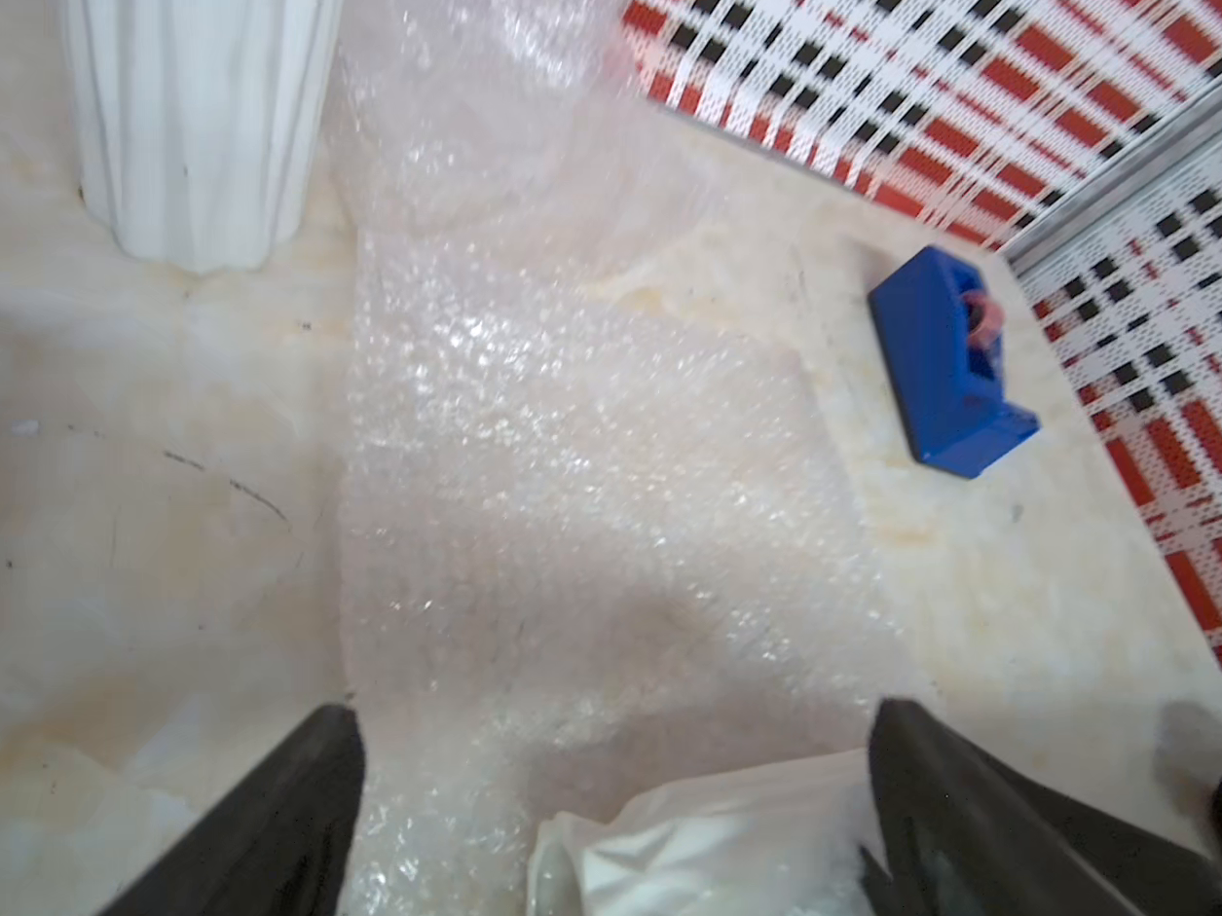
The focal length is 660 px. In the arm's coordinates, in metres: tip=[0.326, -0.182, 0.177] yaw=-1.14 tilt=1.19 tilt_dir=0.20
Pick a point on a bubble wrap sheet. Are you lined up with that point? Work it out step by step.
Bubble wrap sheet: at (613, 598)
Where the gripper would land if lowered vertically: (364, 831)
Error right in the image: about 0.091 m
Error up in the image: about 0.085 m
Image right, in the arm's axes = (cos(yaw), sin(yaw)) = (cos(-1.14), sin(-1.14)) = (0.418, -0.909)
Image up, in the arm's axes = (-sin(yaw), cos(yaw)) = (0.909, 0.418)
Move = error right * image right + error up * image up = 0.091 * (0.418, -0.909) + 0.085 * (0.909, 0.418) = (0.115, -0.047) m
Goal = tip + move = (0.326, -0.182) + (0.115, -0.047) = (0.441, -0.229) m
Length of the move = sqrt(0.115^2 + (-0.047)^2) = 0.124 m
Lined up (within 0.02 m)? 0.124 >= 0.02, so no
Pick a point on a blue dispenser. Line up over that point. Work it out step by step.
Blue dispenser: at (964, 423)
Where the gripper would land if lowered vertically: (364, 831)
Error right in the image: about 0.335 m
Error up in the image: about 0.220 m
Image right, in the arm's axes = (cos(yaw), sin(yaw)) = (cos(-1.14), sin(-1.14)) = (0.418, -0.909)
Image up, in the arm's axes = (-sin(yaw), cos(yaw)) = (0.909, 0.418)
Move = error right * image right + error up * image up = 0.335 * (0.418, -0.909) + 0.220 * (0.909, 0.418) = (0.340, -0.213) m
Goal = tip + move = (0.326, -0.182) + (0.340, -0.213) = (0.666, -0.395) m
Length of the move = sqrt(0.340^2 + (-0.213)^2) = 0.401 m
Lined up before the move (within 0.02 m)? 0.401 >= 0.02, so no
